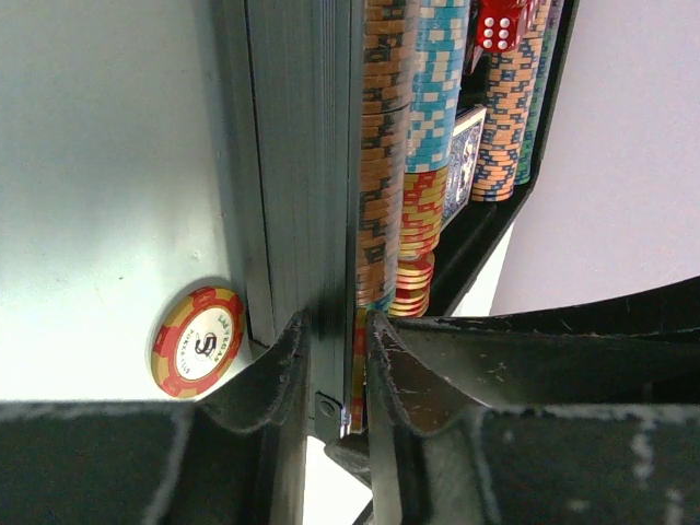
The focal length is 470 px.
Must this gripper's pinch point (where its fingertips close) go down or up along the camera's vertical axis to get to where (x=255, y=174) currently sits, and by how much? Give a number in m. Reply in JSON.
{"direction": "up", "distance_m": 0.044}

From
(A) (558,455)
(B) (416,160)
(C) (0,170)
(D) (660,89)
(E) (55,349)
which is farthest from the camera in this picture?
(D) (660,89)

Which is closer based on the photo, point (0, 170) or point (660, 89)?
point (0, 170)

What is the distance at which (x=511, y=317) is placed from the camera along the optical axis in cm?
15.8

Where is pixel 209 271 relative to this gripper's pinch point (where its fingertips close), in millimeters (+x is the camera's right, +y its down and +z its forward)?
(-44, -16, 7)

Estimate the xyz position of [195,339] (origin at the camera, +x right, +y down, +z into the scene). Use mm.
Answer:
(-51, 26, 155)

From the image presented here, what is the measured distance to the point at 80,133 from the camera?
0.346 feet

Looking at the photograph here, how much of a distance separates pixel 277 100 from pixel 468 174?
0.207 m

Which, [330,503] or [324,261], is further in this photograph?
[330,503]

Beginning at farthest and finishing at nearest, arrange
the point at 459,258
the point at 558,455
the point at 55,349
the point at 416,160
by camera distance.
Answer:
the point at 459,258, the point at 416,160, the point at 55,349, the point at 558,455

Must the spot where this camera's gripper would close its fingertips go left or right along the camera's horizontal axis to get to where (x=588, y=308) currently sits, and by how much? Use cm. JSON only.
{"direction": "right", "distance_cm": 8.0}

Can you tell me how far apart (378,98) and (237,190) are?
56 millimetres

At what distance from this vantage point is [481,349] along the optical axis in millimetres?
156

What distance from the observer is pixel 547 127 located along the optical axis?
0.375 metres

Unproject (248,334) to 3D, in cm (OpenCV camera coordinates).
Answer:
(-3.8, 2.7, 17.8)

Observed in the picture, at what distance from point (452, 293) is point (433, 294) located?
16 millimetres

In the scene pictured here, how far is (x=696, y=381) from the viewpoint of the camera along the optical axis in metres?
0.140

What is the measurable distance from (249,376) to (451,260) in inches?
7.74

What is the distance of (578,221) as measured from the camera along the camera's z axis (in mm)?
694

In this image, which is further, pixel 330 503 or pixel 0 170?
pixel 330 503

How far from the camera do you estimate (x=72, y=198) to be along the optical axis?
108 millimetres

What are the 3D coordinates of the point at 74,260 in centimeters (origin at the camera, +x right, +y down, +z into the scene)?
(-6.7, 0.0, 11.3)

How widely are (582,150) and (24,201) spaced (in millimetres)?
718

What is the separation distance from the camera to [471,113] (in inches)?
10.77

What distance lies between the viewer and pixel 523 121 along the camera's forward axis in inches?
12.02

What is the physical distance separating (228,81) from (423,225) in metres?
0.098

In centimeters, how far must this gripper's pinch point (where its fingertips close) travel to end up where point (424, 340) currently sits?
3.2
